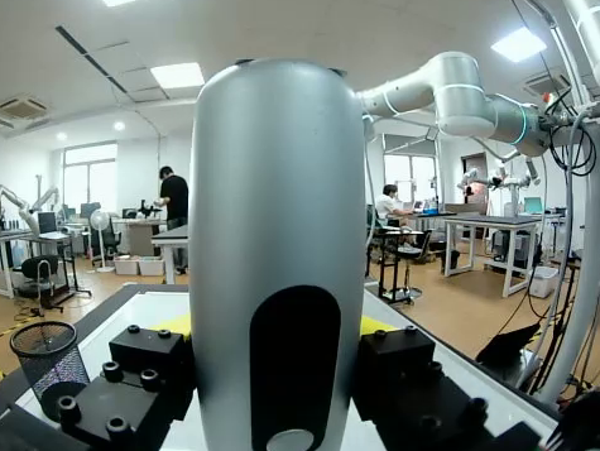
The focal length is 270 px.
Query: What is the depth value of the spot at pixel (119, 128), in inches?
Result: I'd say 153.1 in.
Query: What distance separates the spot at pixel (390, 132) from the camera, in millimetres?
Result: Roughly 4874 mm.
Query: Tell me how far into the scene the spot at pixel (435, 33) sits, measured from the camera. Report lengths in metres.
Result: That's 1.906 m.
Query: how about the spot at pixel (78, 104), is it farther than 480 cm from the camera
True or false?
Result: False.
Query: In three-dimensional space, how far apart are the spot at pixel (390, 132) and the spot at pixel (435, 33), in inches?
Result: About 118.0 in apart.
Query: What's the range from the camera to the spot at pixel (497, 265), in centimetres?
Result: Around 282.0 cm.
